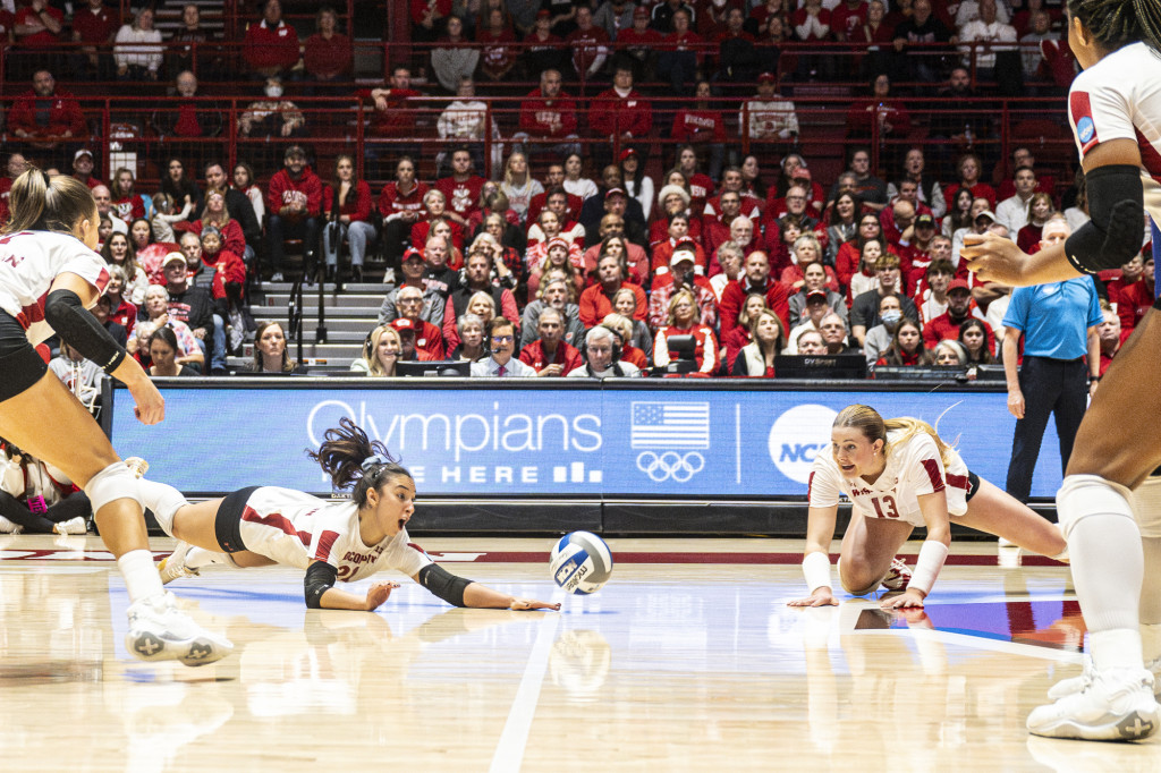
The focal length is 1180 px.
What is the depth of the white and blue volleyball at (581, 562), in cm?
552.7
